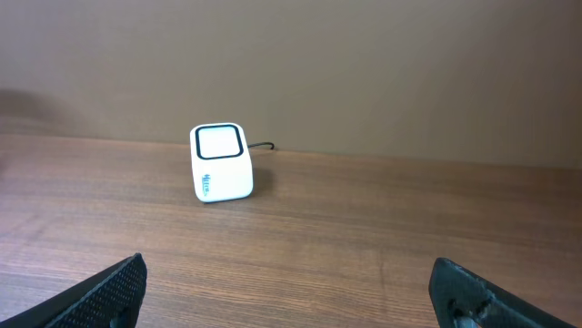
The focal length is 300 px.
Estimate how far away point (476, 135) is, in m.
0.56
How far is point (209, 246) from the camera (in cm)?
37.2
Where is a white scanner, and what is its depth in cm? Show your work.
Location: (221, 158)
Endpoints: (192, 165), (250, 158)
Size in the image = sqrt((250 - 192)^2 + (165 - 158)^2) = 58 px
True size ≈ 8.8 cm
Depth = focal length * true size / size in the image = 300 * 8.8 / 58 = 45.5 cm
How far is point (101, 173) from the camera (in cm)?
53.9
